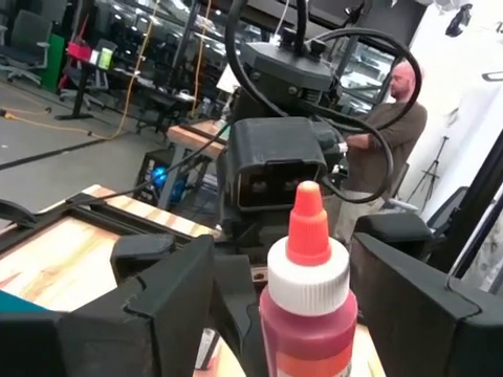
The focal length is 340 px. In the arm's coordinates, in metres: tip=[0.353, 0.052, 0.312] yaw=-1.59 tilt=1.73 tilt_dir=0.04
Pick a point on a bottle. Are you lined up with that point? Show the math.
Bottle: at (307, 304)
Going straight down, the gripper lands at: (285, 250)
Offset right in the image ≈ 0.009 m
Offset up in the image ≈ -0.012 m
Image right, in the arm's axes = (cos(yaw), sin(yaw)) = (cos(-1.59), sin(-1.59)) = (-0.019, -1.000)
Image up, in the arm's axes = (-sin(yaw), cos(yaw)) = (1.000, -0.019)
Move = offset right × image right + offset up × image up = 0.009 × (-0.019, -1.000) + (-0.012) × (1.000, -0.019) = (-0.012, -0.009) m
Goal = tip + move = (0.353, 0.052) + (-0.012, -0.009) = (0.341, 0.043) m
Length of the move = √((-0.012)² + (-0.009)²) = 0.015 m
Lined up (within 0.02 m)? 0.015 < 0.02, so yes
